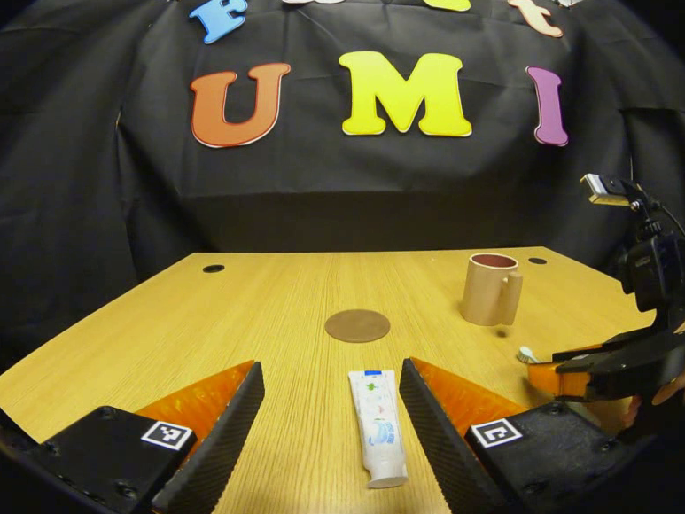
Prompt: How far away does the cup near column 491, row 288 sit from the point where this was shot? Tell me briefly.
Response: Maybe 32.8cm.

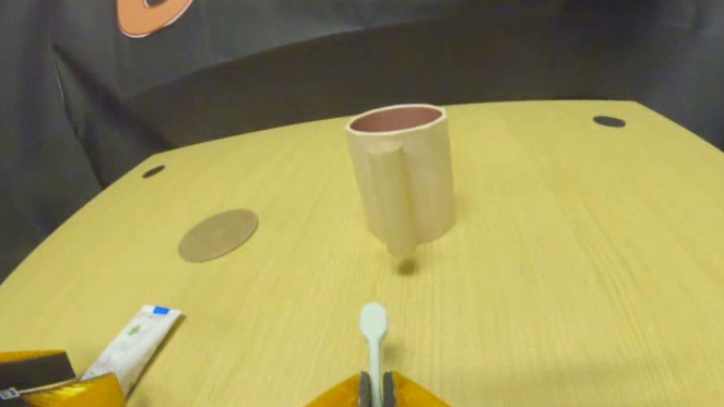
Prompt: How far away does the spot at pixel column 173, row 294 sit from the point where this was shot? Tell me briefly.
Response: Maybe 27.2cm.

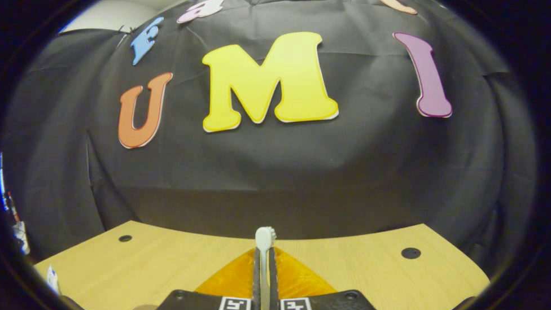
Prompt: How far away does the spot at pixel column 156, row 119 sit from the point where this was shot? Tell me briefly.
Response: Maybe 49.8cm.

